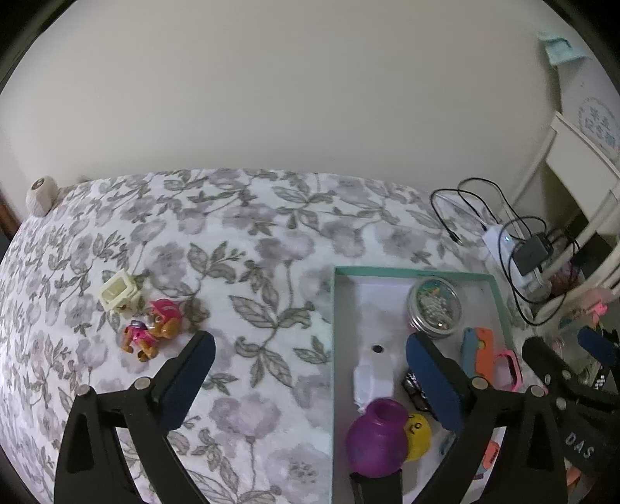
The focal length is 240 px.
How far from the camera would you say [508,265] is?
284 mm

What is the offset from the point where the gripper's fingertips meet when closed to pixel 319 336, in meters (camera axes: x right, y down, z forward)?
(0.011, 0.036, 0.106)

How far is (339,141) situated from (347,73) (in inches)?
4.88

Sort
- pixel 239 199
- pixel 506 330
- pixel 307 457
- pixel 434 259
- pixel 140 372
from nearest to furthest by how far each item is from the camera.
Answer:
pixel 307 457 < pixel 140 372 < pixel 506 330 < pixel 434 259 < pixel 239 199

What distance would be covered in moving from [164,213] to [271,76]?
271mm

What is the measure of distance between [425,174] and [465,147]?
0.345 feet

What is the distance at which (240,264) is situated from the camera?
0.274 meters

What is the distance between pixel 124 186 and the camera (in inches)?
14.02

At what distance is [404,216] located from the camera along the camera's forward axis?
0.342 meters

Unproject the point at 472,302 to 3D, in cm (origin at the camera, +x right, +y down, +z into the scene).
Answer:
(21.8, 4.9, 26.1)

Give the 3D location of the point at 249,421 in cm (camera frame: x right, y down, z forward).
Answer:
(-5.5, 14.4, 18.3)

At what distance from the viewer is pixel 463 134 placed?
31.8 cm

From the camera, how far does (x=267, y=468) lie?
0.517ft

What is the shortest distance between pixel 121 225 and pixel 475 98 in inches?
25.09

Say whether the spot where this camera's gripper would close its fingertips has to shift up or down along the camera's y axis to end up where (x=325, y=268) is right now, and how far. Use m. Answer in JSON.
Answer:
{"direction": "up", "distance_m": 0.033}

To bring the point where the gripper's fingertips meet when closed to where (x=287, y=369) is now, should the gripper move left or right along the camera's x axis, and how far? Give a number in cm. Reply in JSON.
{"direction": "left", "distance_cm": 2.0}

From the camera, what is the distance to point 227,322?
0.236 metres

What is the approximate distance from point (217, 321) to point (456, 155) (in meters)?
0.481

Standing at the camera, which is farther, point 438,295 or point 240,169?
point 240,169

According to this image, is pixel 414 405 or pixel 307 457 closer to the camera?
pixel 307 457

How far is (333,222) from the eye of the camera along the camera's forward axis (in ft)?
1.023

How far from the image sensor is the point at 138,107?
0.289 metres

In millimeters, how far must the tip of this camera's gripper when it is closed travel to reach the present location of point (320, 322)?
117

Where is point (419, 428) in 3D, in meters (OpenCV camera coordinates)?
(0.090, 0.132, 0.147)

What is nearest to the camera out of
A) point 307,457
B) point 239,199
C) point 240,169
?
point 307,457

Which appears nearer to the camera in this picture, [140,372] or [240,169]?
[140,372]

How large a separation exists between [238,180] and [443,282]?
335 mm
